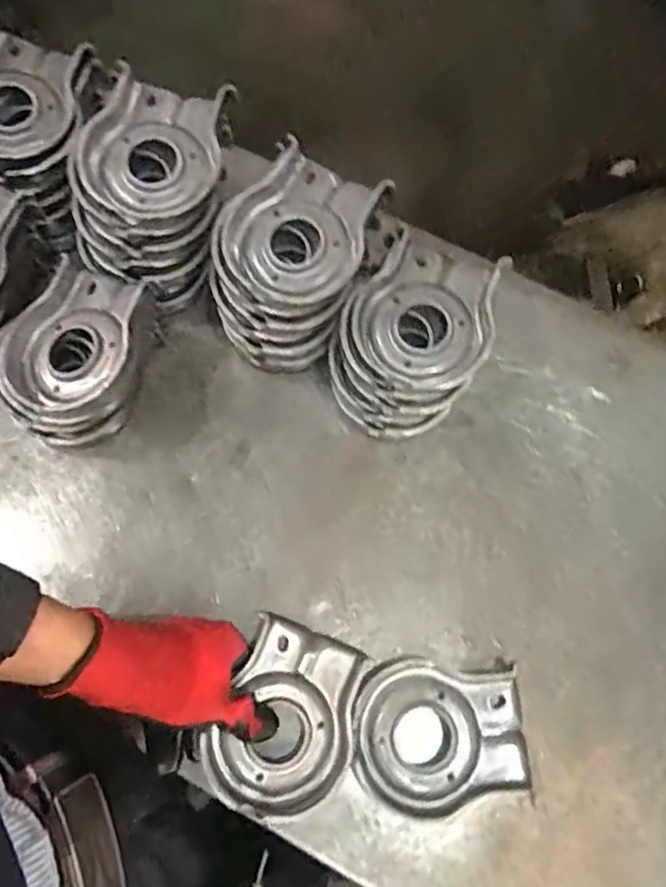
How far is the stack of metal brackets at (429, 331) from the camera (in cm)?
52.9
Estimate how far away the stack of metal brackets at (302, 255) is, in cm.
53.2
